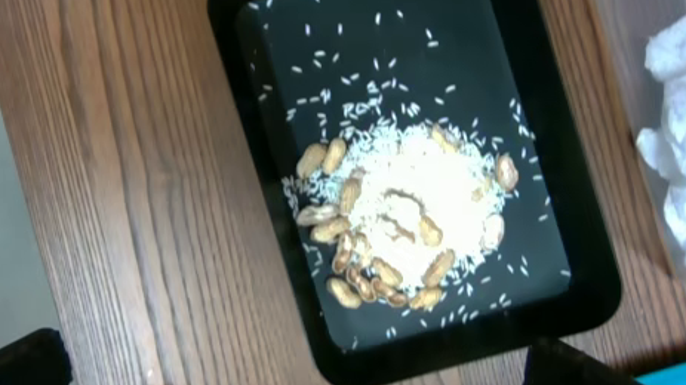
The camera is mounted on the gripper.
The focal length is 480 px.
> From fingertips to the black tray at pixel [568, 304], what's the distance? (Unit: centimetres)
28.8 centimeters.
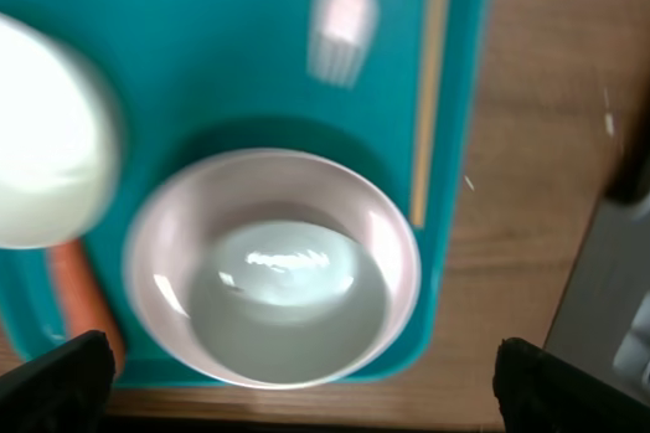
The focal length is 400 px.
> From fingertips to the white bowl at pixel [252, 186], what's the distance? (Unit: centimetres)
16.1 centimeters.
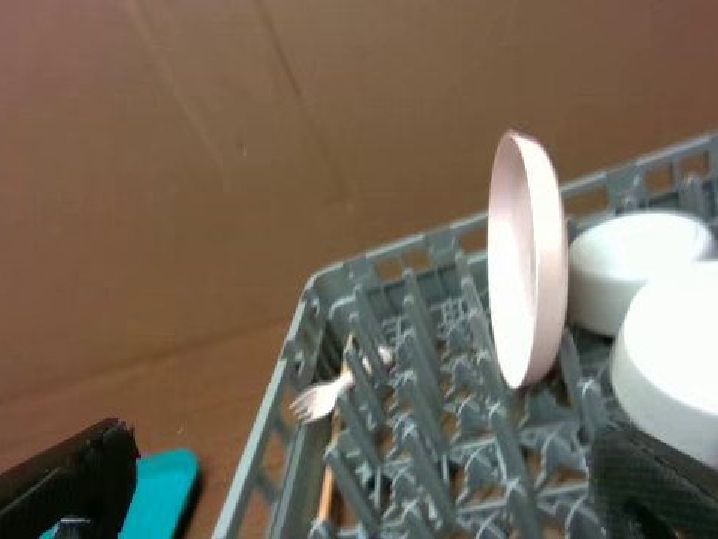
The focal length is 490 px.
> From fingertips to the white plastic fork, what's the distance? (Unit: centimetres)
32.0 centimeters.
